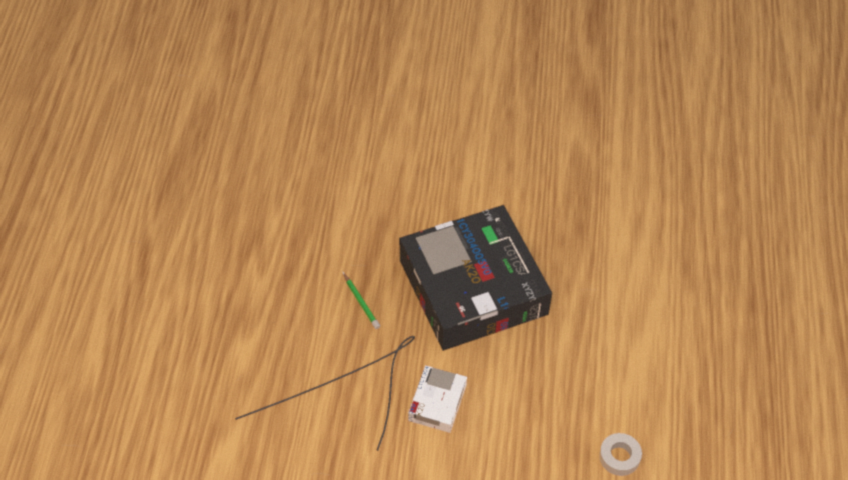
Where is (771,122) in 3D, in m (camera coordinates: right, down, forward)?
(0.628, -0.212, 2.345)

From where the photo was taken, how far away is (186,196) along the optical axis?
87.75 inches

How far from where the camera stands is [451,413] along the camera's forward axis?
6.427ft

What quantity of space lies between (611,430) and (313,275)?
0.546 m

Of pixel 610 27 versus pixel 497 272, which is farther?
pixel 610 27

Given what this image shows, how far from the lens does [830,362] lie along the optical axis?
2.052 m

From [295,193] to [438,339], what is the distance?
0.385 meters

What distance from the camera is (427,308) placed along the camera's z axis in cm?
206.4

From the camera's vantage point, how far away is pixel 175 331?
6.790ft

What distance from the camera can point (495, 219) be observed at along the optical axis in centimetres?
212.6

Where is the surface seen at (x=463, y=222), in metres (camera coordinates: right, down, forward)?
(0.065, -0.029, 2.121)

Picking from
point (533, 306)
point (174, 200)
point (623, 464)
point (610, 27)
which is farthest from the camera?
point (610, 27)

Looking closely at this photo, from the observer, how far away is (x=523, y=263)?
207.5 cm

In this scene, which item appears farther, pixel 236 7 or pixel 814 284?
pixel 236 7

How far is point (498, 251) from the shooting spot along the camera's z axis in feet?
6.850

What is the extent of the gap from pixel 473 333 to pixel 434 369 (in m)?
0.092

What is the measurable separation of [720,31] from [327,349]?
1012 millimetres

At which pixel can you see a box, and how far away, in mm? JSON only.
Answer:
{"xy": [437, 399], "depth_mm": 1973}
